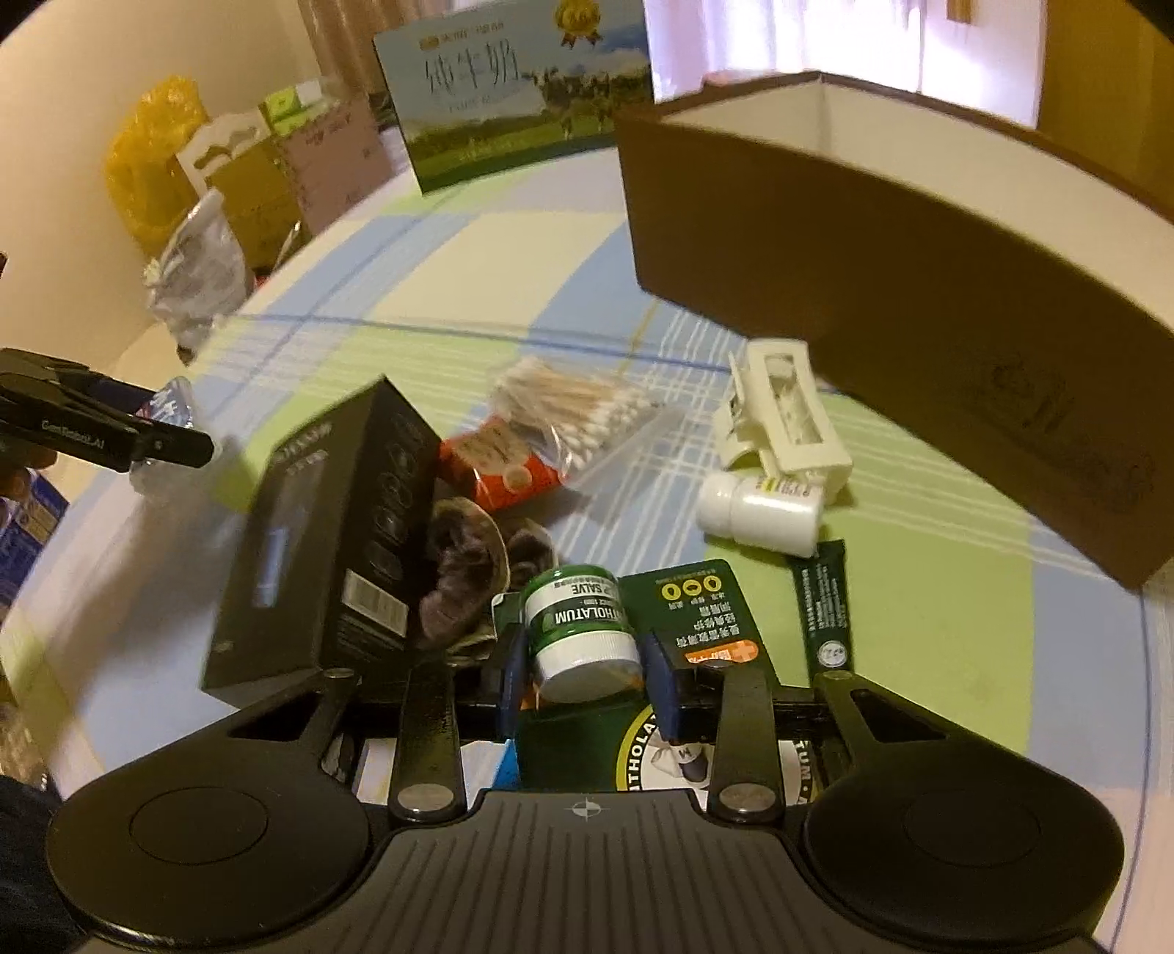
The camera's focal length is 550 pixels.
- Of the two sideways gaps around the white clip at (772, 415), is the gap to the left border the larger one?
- yes
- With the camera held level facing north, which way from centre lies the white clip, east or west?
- east
